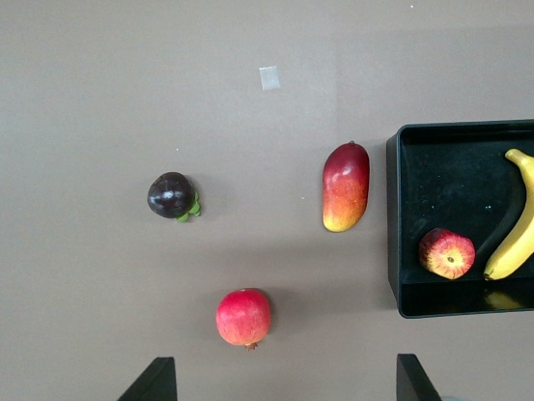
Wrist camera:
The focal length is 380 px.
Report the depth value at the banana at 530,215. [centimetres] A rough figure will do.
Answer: The camera is separated from the banana at 530,215 by 53 cm.
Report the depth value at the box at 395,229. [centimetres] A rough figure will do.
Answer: The camera is separated from the box at 395,229 by 48 cm.
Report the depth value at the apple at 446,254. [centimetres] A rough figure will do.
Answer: The camera is separated from the apple at 446,254 by 50 cm.
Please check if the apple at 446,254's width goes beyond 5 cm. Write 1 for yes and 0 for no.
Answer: 1
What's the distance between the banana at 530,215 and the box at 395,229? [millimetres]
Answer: The straight-line distance between the banana at 530,215 and the box at 395,229 is 214 mm.
